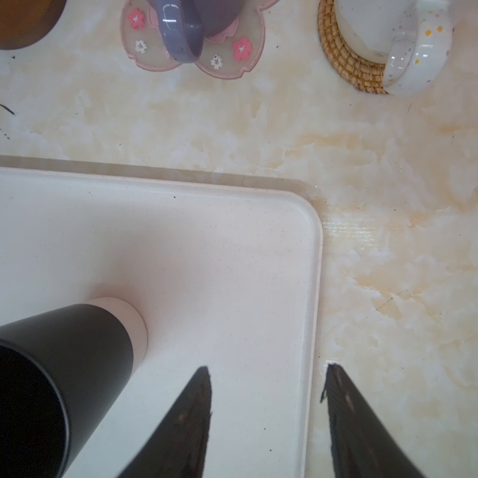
The gap from the gripper tips to the rattan coaster @ (361, 72) is around 8.7 inches.
The end effector points straight at the lavender mug @ (191, 20) after shifting 1.9 inches left and 4.8 inches up.
Measured left/right from the fingertips, the black ceramic mug @ (50, 355) sits 4.4 inches left.
